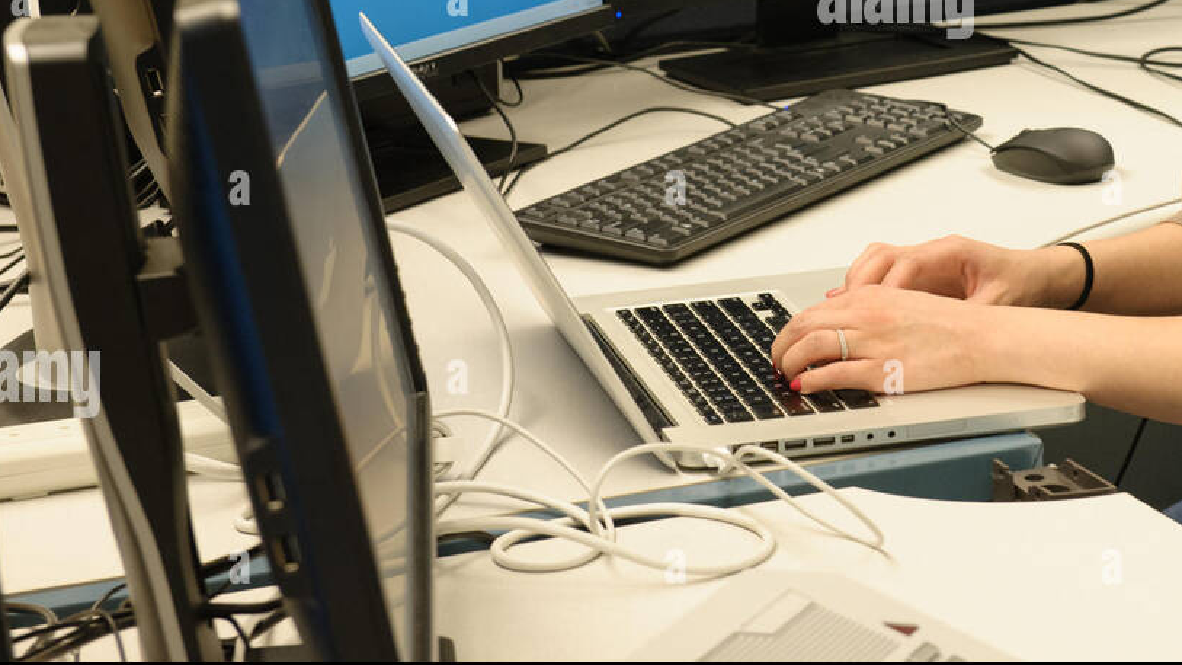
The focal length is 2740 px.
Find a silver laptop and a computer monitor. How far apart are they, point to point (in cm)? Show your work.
Silver laptop: pixel (720, 344), depth ≈ 167.6 cm
Computer monitor: pixel (298, 274), depth ≈ 110.8 cm
Offset across the image ≈ 15.9 cm
Depth offset = 167.6 − 110.8 = 56.8 cm
Total distance = √(offset across the image² + depth offset²) = √(15.9² + 56.8²) = 59.0 cm
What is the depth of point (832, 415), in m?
1.579
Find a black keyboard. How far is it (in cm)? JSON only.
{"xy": [743, 175], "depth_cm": 197.5}
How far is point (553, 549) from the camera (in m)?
1.480
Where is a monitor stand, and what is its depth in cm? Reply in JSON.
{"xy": [830, 54], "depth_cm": 231.0}
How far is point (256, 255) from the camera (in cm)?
110.0
